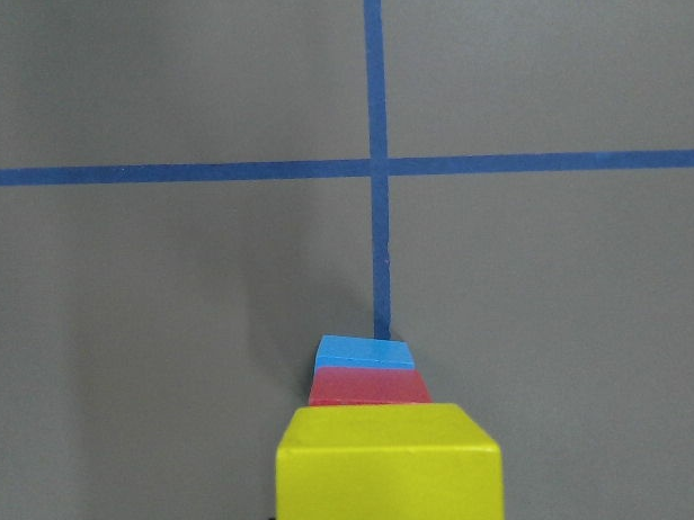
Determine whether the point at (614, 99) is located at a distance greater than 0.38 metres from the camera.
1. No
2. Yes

1

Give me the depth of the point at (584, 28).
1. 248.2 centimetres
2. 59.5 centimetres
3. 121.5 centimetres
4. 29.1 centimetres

4

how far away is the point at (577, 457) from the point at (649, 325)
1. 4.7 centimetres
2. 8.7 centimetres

2

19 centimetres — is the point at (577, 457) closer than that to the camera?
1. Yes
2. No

2

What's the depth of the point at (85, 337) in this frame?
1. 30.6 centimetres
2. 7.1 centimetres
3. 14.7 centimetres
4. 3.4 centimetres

1

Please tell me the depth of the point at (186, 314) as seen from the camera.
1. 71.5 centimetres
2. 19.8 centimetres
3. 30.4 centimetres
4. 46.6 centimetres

3

